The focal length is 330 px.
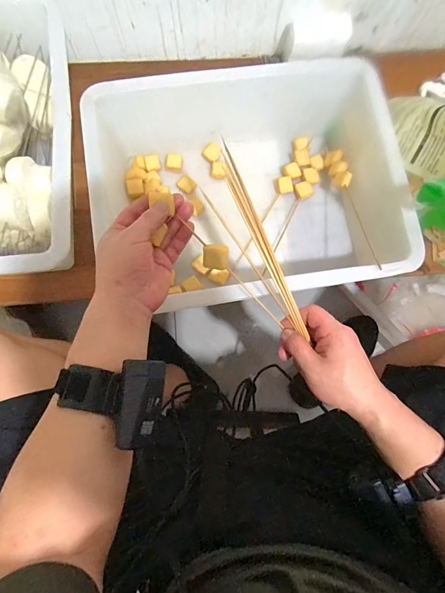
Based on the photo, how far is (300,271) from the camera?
0.54 metres

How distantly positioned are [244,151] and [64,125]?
267 mm

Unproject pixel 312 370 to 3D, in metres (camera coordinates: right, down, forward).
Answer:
(0.093, 0.076, 0.342)

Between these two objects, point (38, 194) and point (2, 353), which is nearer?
point (2, 353)

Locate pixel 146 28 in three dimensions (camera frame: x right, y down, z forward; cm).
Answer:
(-12.4, -43.7, 54.1)

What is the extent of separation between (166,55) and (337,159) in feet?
1.17

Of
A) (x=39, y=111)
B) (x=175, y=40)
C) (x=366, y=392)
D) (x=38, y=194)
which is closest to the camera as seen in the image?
(x=366, y=392)

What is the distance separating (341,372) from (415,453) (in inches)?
3.91

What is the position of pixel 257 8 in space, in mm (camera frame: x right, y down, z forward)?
(55, -457, 527)

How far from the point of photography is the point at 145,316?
324 mm

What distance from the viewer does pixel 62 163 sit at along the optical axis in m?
0.43

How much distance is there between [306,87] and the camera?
50.6 cm

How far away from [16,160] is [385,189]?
0.49 metres

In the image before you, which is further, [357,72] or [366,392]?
[357,72]

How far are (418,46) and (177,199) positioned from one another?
58.5 centimetres

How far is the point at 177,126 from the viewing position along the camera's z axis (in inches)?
20.86

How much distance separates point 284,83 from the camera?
48.9 centimetres

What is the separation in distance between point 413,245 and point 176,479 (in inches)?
16.37

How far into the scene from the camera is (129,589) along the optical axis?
0.33 m

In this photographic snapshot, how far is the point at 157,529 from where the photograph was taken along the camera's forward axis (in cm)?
36.6

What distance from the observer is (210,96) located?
19.61 inches

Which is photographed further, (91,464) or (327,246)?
(327,246)

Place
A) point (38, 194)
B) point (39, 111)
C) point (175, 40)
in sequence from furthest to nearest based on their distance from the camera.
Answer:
1. point (175, 40)
2. point (39, 111)
3. point (38, 194)
